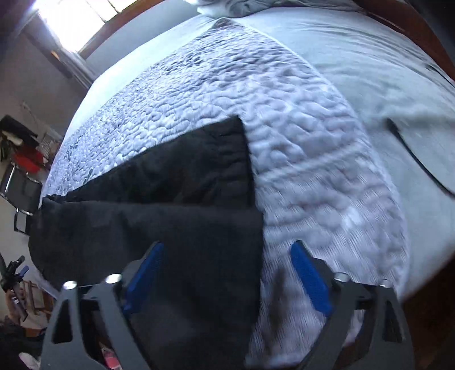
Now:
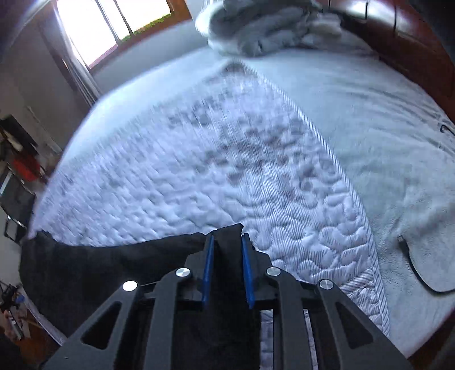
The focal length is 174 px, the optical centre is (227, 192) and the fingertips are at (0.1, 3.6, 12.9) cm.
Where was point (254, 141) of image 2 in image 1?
[240, 63]
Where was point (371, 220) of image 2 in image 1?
[351, 102]
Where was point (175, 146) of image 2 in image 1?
[172, 82]
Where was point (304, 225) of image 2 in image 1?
[285, 101]
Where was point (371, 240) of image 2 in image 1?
[354, 115]
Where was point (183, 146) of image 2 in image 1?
[179, 80]
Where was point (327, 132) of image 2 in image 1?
[304, 52]
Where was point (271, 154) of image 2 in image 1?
[255, 68]
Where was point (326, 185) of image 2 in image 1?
[303, 78]
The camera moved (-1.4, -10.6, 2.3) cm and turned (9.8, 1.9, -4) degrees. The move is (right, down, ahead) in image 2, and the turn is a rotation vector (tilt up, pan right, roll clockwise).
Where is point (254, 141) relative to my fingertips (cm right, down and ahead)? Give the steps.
Match in image 1: (240, 63)
Lens distortion: too large to triangulate
Depth by eye ≈ 26.7 cm
Right of the camera ≈ 4.3 cm
Down from the camera ≈ -8.2 cm
Offset = (right, down, depth) - fingertips = (4.3, -8.2, 26.7) - (0.1, 3.6, 12.9) = (4.2, -11.8, 13.8) cm
Between the fingers? no
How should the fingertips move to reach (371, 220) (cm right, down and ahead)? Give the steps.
Match in image 1: (351, 102)
Lens distortion: too large to triangulate
Depth by eye ≈ 15.1 cm
Right of the camera ≈ 16.9 cm
Down from the camera ≈ 3.3 cm
Offset = (right, down, depth) - fingertips = (16.9, 3.3, 15.1) - (0.1, 3.6, 12.9) = (16.8, -0.3, 2.2) cm
Between the fingers? no
